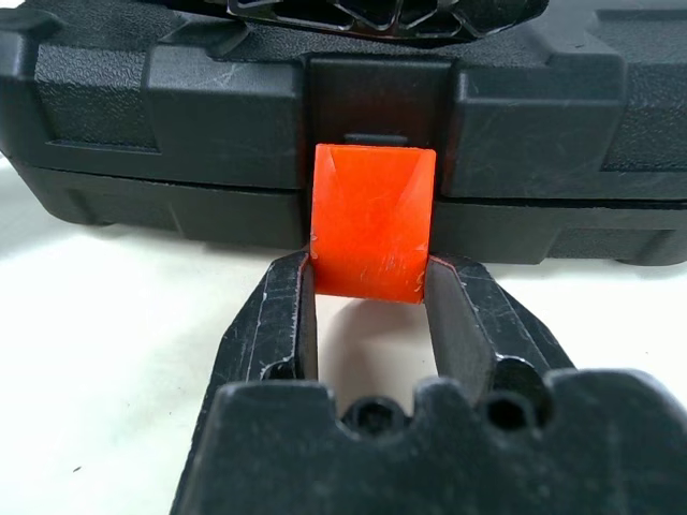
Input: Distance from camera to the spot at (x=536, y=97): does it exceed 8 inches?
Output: no
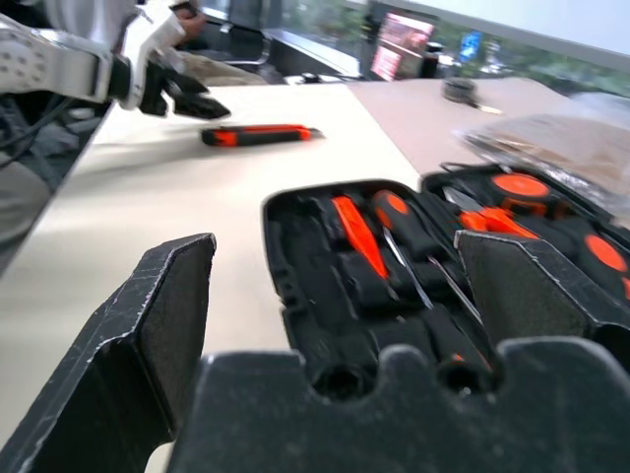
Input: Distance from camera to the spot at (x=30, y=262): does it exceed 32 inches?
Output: no
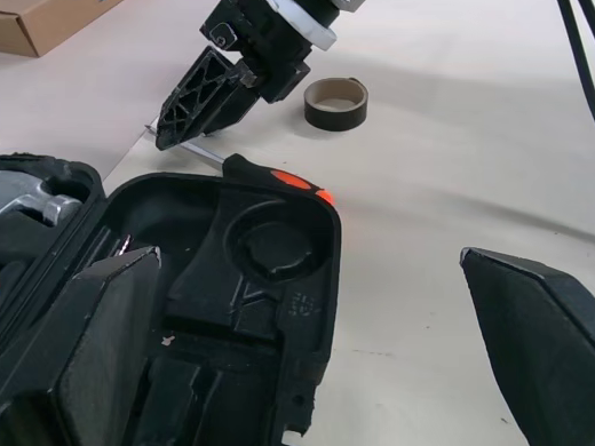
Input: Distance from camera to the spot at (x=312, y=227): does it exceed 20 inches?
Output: no
